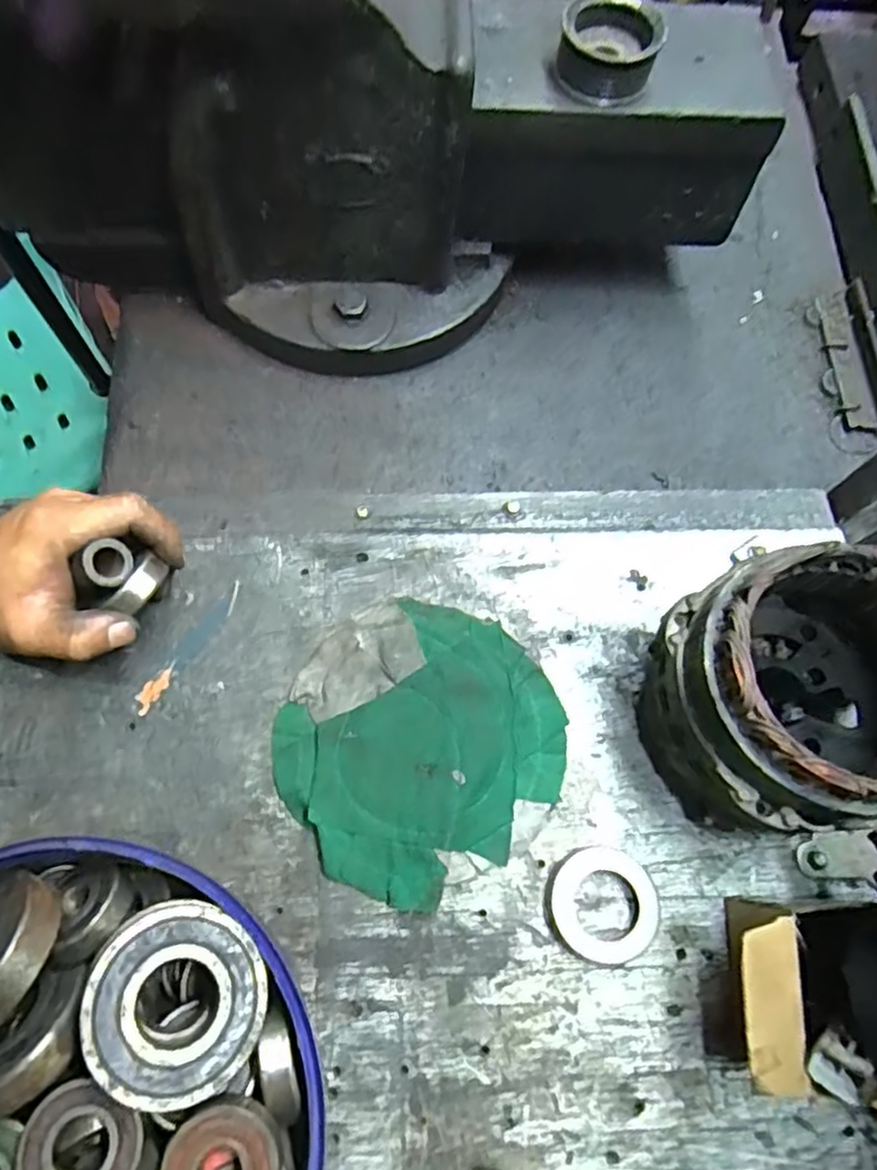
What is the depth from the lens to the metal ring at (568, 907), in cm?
37.5
